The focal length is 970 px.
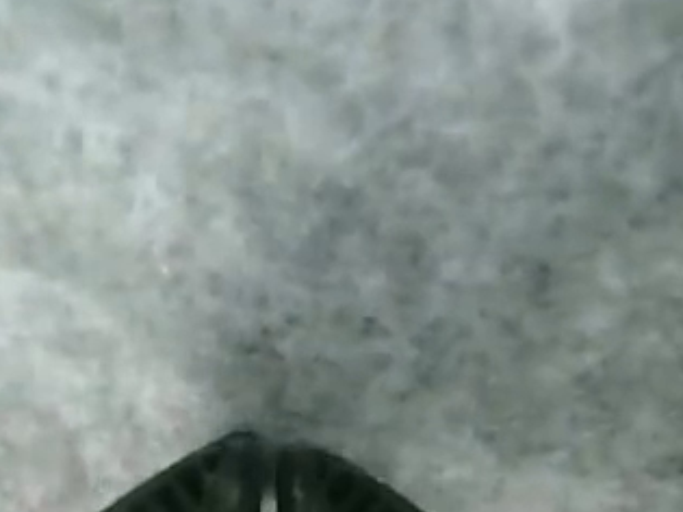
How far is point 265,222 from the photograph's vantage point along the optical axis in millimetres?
108

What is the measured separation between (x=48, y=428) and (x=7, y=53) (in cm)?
4.5

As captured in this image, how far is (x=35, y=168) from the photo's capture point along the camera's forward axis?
0.347 feet

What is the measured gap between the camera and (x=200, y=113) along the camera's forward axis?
103 millimetres

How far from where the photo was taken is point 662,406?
0.377 ft

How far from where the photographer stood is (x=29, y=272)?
0.11 m

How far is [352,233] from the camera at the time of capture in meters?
0.11

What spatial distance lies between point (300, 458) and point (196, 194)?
0.03 metres

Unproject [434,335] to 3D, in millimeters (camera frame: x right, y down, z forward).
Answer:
(11, 9, 112)

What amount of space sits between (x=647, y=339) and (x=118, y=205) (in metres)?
0.06

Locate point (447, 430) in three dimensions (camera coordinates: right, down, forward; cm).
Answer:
(1.3, 2.1, 11.7)

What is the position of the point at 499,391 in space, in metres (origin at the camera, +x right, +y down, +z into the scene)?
(0.019, 0.016, 0.115)

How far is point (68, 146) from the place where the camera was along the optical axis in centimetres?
10.5

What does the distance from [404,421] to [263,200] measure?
3.2 centimetres

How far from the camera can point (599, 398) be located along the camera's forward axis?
4.52 inches

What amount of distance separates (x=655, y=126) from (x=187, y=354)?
5.8 cm

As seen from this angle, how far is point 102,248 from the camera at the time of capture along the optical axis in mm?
109
